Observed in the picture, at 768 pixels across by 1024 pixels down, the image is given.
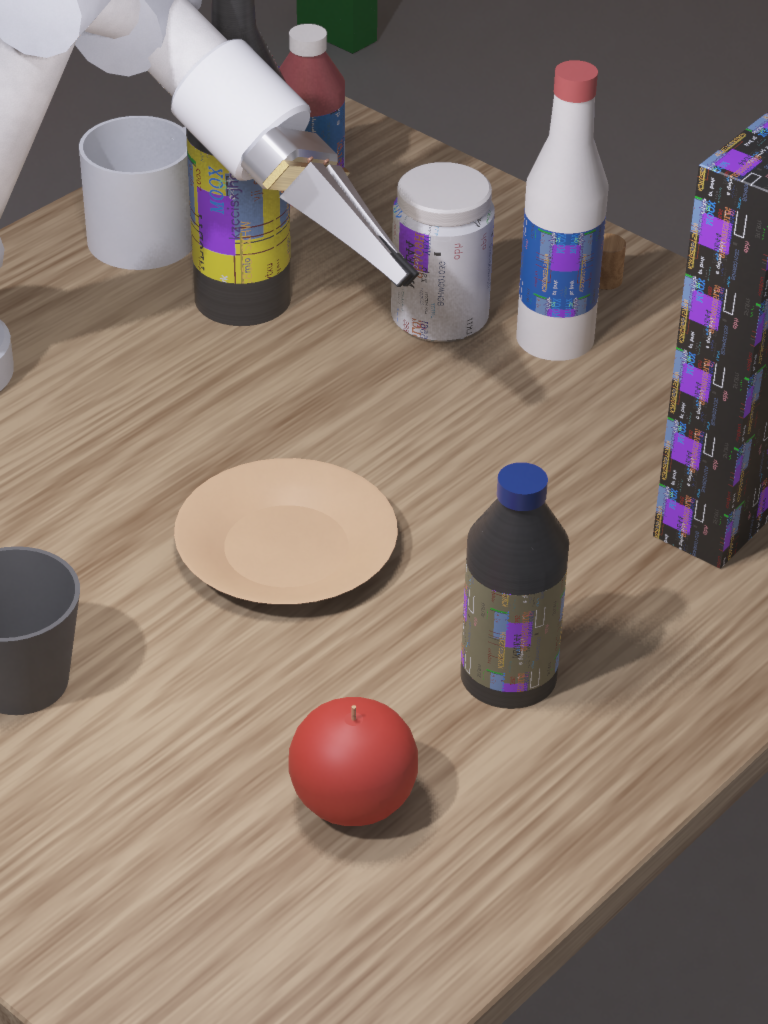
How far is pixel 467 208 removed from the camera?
1.614 meters

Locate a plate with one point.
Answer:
[285,531]

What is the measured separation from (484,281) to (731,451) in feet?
1.019

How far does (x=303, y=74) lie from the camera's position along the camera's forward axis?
1.761 m

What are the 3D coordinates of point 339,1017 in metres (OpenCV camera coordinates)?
(-0.024, 0.278, 1.208)

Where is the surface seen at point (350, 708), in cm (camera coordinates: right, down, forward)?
(-2.0, 11.5, 129.1)

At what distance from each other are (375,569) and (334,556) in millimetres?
44

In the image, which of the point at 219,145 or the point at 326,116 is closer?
the point at 219,145

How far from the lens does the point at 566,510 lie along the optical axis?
5.050 ft

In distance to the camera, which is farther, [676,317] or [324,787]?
[676,317]

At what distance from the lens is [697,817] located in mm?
1331

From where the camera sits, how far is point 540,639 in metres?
1.357

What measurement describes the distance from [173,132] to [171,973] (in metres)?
0.776

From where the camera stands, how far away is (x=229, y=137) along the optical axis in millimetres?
1452

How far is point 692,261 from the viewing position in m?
1.368

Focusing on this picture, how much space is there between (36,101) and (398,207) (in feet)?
1.026

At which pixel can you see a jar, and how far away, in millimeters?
(444,251), 1628 millimeters

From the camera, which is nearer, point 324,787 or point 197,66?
point 324,787

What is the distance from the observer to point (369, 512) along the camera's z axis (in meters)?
1.513
